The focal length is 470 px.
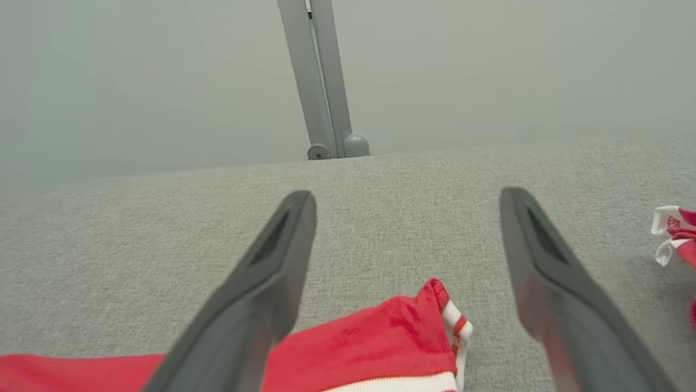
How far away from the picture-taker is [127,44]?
0.695m

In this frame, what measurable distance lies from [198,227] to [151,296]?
7.0 cm

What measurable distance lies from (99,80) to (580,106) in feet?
2.396

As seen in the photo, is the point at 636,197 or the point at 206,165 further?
the point at 206,165

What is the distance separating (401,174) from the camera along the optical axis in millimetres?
384

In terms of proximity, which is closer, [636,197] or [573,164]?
[636,197]

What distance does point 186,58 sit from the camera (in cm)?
69.5

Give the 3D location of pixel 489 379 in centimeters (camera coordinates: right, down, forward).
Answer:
(6.3, 8.2, 21.0)

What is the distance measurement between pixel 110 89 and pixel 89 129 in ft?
0.284

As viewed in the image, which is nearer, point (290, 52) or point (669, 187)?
point (669, 187)

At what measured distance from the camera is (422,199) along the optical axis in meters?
0.343

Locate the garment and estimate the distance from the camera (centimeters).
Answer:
(352, 347), 20.6 centimeters

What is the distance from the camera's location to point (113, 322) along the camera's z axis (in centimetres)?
27.8

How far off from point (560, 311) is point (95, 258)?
332 millimetres

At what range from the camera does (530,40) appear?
2.056 ft

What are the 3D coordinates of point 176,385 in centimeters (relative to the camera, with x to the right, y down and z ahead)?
(-2.3, 2.6, 6.7)

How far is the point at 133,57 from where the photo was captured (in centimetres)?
70.5

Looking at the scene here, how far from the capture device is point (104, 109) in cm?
75.7
